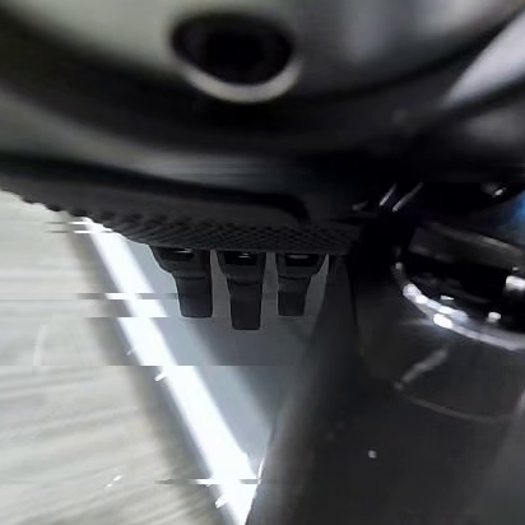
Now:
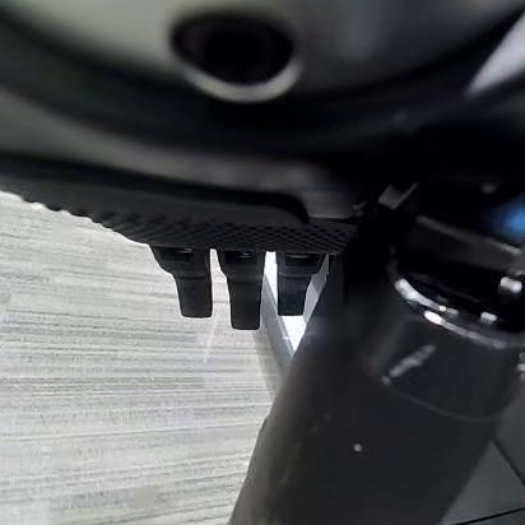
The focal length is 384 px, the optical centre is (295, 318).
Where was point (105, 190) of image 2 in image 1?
on the gripper
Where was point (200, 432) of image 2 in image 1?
[70, 468]
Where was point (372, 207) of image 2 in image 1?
on the gripper
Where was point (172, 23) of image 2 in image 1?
on the gripper
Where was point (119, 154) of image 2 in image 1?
on the gripper
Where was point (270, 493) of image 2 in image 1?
on the gripper
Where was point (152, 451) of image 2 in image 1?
[6, 506]
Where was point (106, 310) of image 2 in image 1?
out of view
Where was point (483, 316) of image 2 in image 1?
on the gripper
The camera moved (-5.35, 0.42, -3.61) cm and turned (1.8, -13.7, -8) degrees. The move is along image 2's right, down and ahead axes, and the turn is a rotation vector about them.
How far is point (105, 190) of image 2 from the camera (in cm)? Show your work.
In image 1: it moves with the camera, so can't triangulate
Depth ≈ 5.7 cm
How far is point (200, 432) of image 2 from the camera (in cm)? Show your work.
In image 1: (70, 468)
Lens distortion: small
With the camera's turn undone = (70, 468) rotated by (-1.8, 13.7, 8) degrees = (161, 442)
Shift in x = 161 − 200 = -39 px
Pixels from centre = 161 − 295 = -134 px
Depth = (focal length × move right − pixels from centre × move ahead) ÷ shift = (384 × (-5.35) − (-134) × (-3.61)) ÷ (-39) = (-2054.4 − 483.74) ÷ (-39) = -2538.14 ÷ (-39) = 65.1 cm
